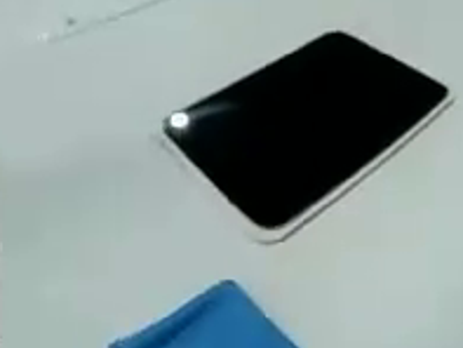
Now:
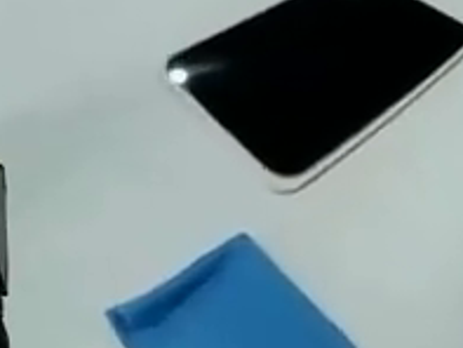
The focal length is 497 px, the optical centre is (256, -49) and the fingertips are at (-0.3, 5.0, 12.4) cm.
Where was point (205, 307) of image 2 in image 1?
[195, 343]
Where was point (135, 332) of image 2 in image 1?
out of view
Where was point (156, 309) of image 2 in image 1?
[152, 344]
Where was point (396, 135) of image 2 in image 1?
[373, 189]
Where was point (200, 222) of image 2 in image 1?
[187, 268]
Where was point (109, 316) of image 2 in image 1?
out of view
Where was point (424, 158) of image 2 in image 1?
[397, 210]
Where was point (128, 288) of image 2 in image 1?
[126, 326]
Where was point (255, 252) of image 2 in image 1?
[239, 296]
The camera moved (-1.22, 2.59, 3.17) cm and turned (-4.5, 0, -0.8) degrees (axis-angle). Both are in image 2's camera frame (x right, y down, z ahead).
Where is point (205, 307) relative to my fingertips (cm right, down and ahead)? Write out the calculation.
Match in image 1: (195, 343)
Lens distortion: too large to triangulate
Depth by eye ~ 21.2 cm
Right of the camera ~ -2.7 cm
Down from the camera ~ 18.8 cm
Offset = (right, down, depth) - fingertips = (-2.7, 18.8, 21.2) - (-0.3, 5.0, 12.4) = (-2.4, 13.8, 8.8) cm
Would closing now pinch that exact spot? no
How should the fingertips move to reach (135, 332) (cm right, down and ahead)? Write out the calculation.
Match in image 1: out of view, so can't triangulate
Depth by eye ~ 19.8 cm
Right of the camera ~ -6.4 cm
Down from the camera ~ 20.0 cm
Offset = (right, down, depth) - fingertips = (-6.4, 20.0, 19.8) - (-0.3, 5.0, 12.4) = (-6.1, 15.0, 7.4) cm
Would closing now pinch that exact spot? no
